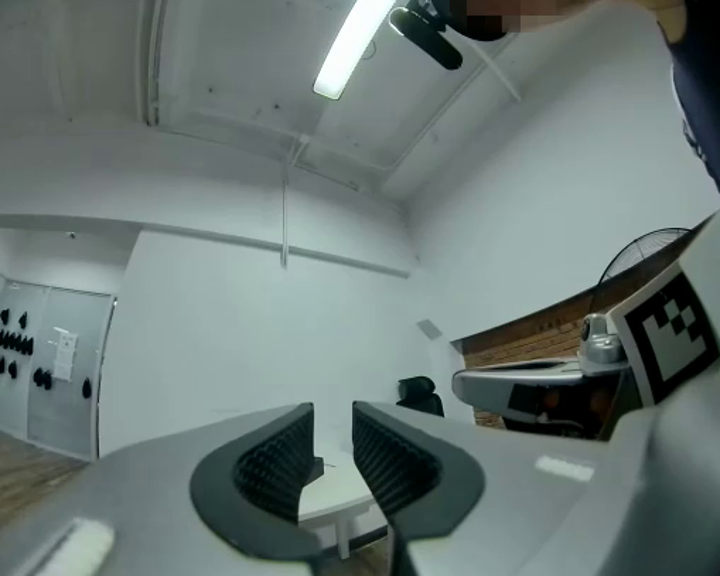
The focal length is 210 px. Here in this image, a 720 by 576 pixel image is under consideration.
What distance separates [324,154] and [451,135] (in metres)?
1.342

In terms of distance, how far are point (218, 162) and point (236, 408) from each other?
193.3 cm

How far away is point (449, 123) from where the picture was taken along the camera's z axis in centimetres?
182.1

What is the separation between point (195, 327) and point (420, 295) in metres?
1.862

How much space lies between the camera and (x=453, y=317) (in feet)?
6.046

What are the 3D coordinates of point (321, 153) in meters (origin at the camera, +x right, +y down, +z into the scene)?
(-0.369, -1.407, 2.014)

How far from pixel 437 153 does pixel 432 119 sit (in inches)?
15.51

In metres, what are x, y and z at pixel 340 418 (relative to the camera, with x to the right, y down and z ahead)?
(-0.111, 0.815, 1.195)

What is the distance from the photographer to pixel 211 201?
4.254ft

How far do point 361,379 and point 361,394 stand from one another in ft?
0.317

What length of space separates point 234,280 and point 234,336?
35.8 centimetres

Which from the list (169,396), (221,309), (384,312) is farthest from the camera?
(384,312)

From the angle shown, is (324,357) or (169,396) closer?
(169,396)

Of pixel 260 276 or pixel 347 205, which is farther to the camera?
pixel 347 205

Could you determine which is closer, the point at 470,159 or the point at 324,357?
the point at 324,357

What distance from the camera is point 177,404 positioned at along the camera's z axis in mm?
754

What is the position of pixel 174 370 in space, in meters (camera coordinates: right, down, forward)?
(-0.946, 0.417, 0.815)

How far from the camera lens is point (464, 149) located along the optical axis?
6.582 ft

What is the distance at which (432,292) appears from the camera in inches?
81.60

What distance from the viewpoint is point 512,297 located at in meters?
1.480

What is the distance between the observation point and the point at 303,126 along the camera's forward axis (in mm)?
1804

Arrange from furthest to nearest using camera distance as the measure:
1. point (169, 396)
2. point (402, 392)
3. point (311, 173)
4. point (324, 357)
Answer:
point (311, 173), point (402, 392), point (324, 357), point (169, 396)

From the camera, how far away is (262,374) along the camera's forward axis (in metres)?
1.069
